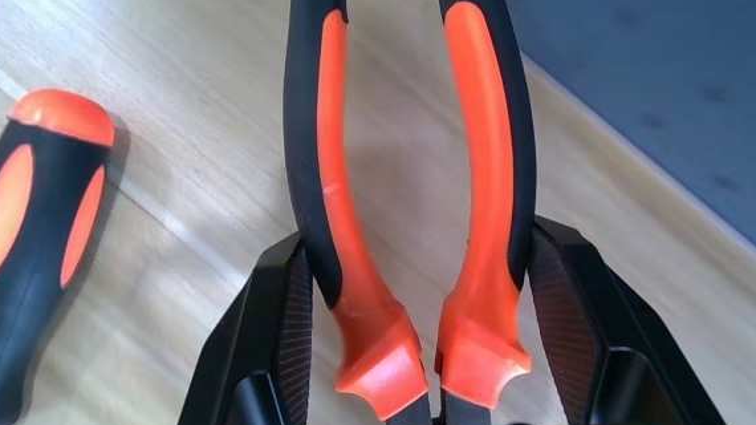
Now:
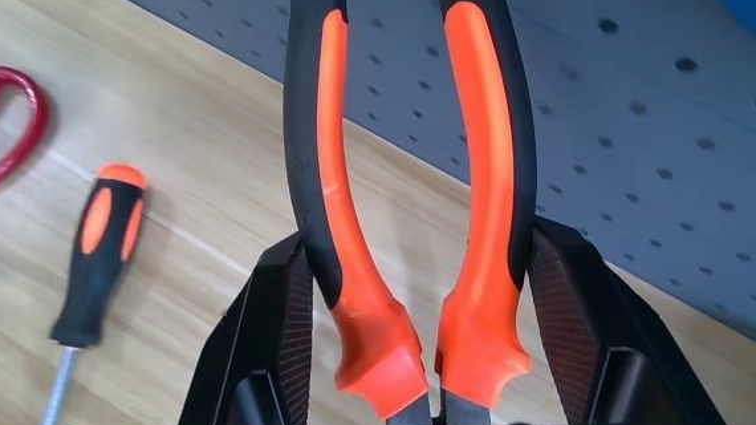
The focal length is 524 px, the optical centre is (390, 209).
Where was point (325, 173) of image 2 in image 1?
moved
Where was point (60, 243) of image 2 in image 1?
out of view
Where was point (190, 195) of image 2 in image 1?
[195, 163]
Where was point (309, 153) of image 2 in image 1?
moved
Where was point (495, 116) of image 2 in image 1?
moved
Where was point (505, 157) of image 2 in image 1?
moved
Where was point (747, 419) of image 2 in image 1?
out of view
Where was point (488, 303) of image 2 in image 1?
moved
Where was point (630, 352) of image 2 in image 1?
on the gripper
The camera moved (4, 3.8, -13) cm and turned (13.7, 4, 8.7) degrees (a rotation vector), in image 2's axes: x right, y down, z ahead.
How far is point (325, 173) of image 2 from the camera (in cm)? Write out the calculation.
In image 1: it moved, so can't triangulate
Estimated depth ≈ 11.1 cm
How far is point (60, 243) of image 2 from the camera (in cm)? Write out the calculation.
In image 1: out of view, so can't triangulate
Estimated depth ≈ 25.5 cm
